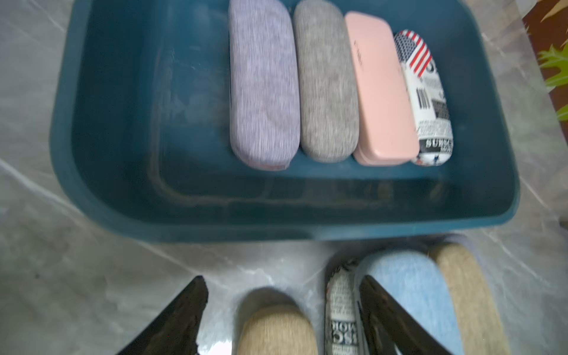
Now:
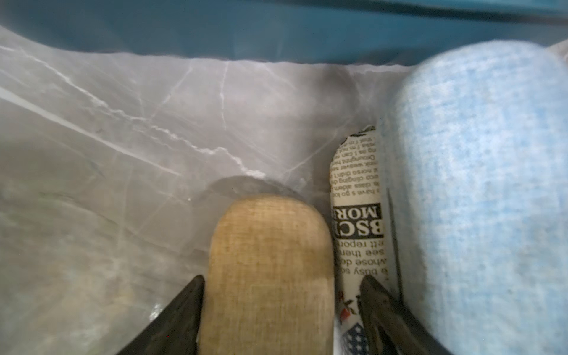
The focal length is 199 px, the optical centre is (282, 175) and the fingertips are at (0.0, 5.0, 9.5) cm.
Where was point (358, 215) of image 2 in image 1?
[346, 328]
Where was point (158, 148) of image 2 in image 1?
[219, 270]
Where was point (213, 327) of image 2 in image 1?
out of view
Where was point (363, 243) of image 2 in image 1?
[348, 349]
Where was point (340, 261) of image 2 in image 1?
out of view
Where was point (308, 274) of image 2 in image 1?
out of view
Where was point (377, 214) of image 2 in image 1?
[358, 332]
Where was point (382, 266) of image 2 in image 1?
out of view
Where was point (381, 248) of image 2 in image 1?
[357, 354]
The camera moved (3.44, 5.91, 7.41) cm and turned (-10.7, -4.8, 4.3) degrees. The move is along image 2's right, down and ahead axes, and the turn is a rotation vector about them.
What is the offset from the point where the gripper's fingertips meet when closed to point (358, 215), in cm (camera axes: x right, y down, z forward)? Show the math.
Same point in image 1: (346, 328)
Lens distortion: small, but non-square pixels can throw off triangulation
Depth by eye ~ 9.2 cm
Right of the camera ~ 3.5 cm
Down from the camera ~ 1.7 cm
Offset = (right, down, depth) - fingertips = (3.5, 1.7, 9.2) - (0.0, 5.0, 9.5) = (3.5, -3.3, -0.3) cm
Would the fingertips close on that exact spot? no
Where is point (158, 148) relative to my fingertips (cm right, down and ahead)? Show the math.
Same point in image 1: (219, 270)
Lens distortion: small
Without the rotation = (219, 270) rotated by (10.7, 4.8, -4.3) degrees = (246, 230)
Shift in x = 246 - 158 = 88 px
Pixels from centre = 246 - 282 = -36 px
Depth = (focal length * move right - pixels from centre * move ahead) / shift = (199 * 3.44 - (-36) * 7.41) / 88 = (684.56 - (-266.76)) / 88 = 951.32 / 88 = 10.8 cm
Right of the camera = (x - centre x) * depth / focal length = (158 - 282) * 10.8 / 199 = -6.7 cm
Down from the camera = (y - centre y) * depth / focal length = (148 - 175) * 10.8 / 199 = -1.5 cm
Offset = (right, down, depth) - fingertips = (-6.7, -1.5, 10.8) - (0.0, 5.0, 9.5) = (-6.7, -6.5, 1.3) cm
Would the fingertips close on that exact spot? no
